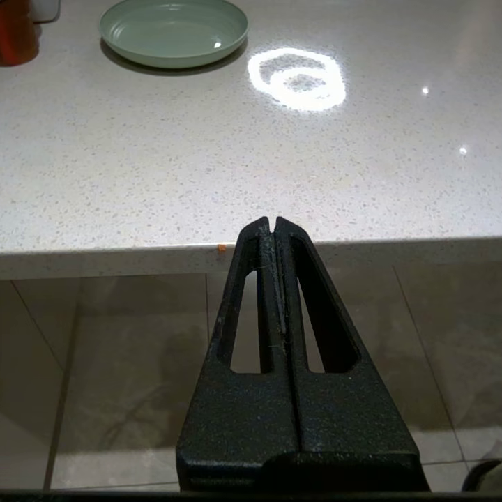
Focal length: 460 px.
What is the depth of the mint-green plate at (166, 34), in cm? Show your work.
Actual span ~ 19.1 cm
Endpoints: (100, 34), (246, 34)
Apparent span = 246 - 100 = 146 px
Depth = focal length * actual span / apparent span = 460 * 19.1 / 146 = 60.2 cm
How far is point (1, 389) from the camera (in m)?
0.767
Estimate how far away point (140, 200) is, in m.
0.425
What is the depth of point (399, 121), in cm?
52.3
